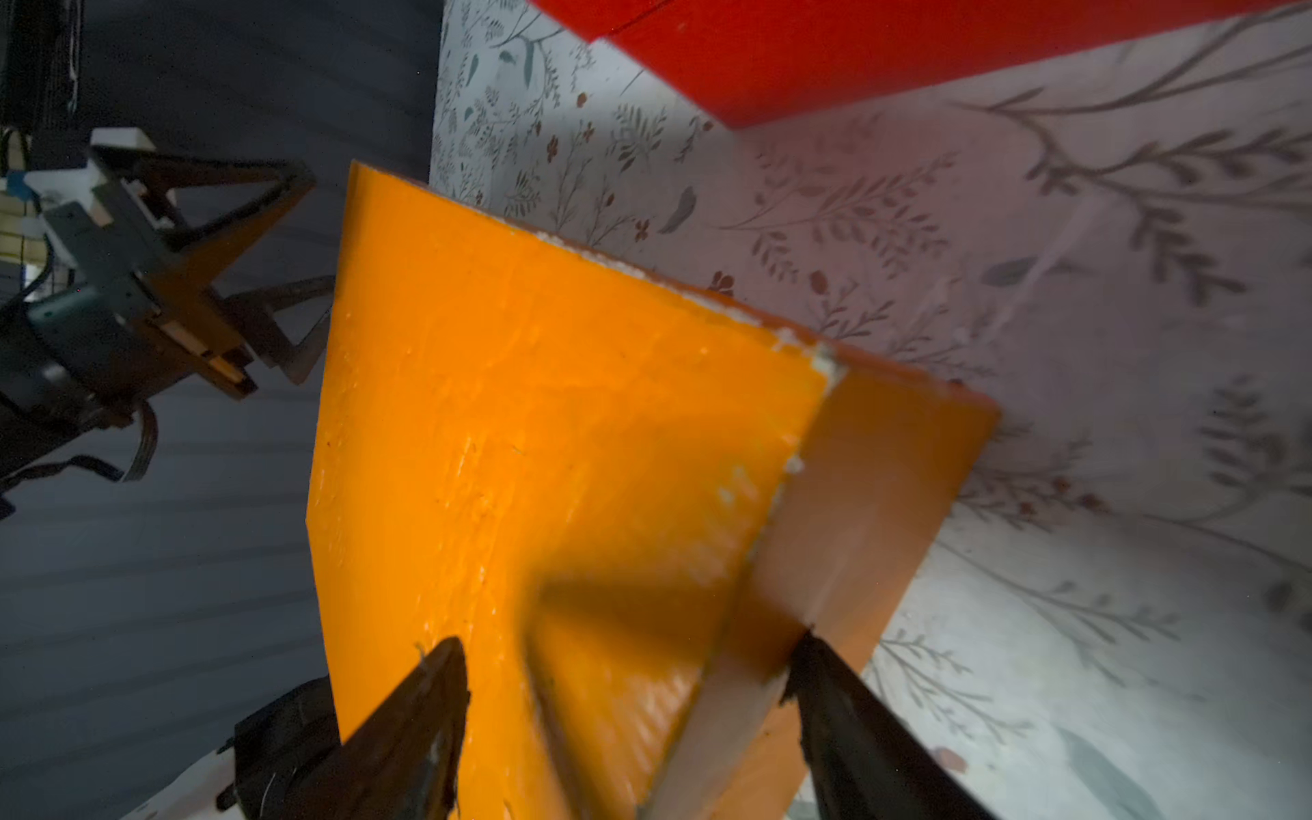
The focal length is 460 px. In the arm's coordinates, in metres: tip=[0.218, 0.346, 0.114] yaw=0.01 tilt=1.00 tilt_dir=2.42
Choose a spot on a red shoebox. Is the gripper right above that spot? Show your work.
Red shoebox: pixel (762, 61)
Where the gripper would land: (638, 663)
Gap right in the image ≈ -0.004 m
Gap up in the image ≈ 0.168 m
Image right, in the arm's axes = (cos(yaw), sin(yaw)) = (cos(0.01), sin(0.01)) = (1.000, 0.010)
Image up, in the arm's axes = (-sin(yaw), cos(yaw)) = (-0.010, 1.000)
Move = gap right × image right + gap up × image up = -0.004 × (1.000, 0.010) + 0.168 × (-0.010, 1.000) = (-0.006, 0.168) m
Target = tip + move = (0.218, 0.346) + (-0.006, 0.168) = (0.212, 0.514) m
Distance to move = √((-0.006)² + 0.168²) = 0.168 m
Lined up (within 0.02 m)? 0.168 ≥ 0.02, so no
